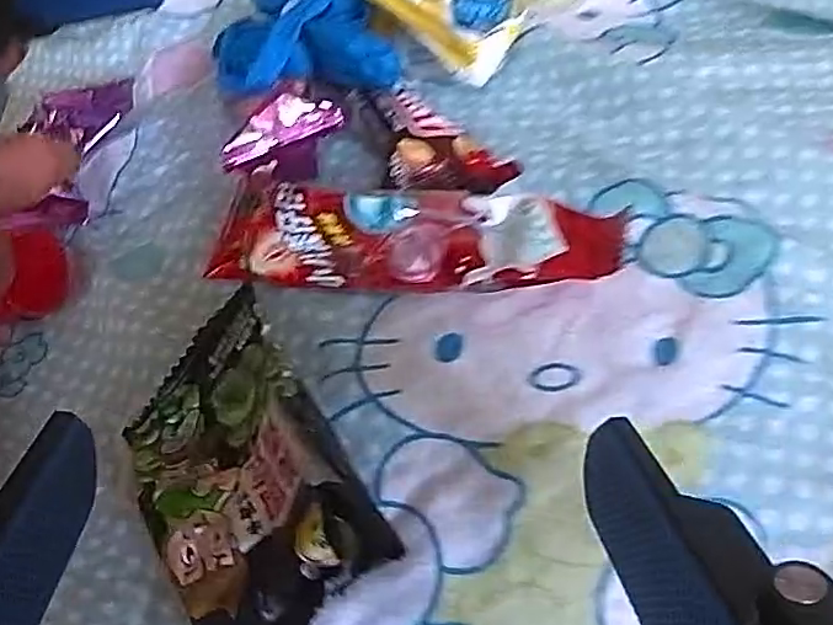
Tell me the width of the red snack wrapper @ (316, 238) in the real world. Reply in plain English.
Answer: 0.022 m, roughly.
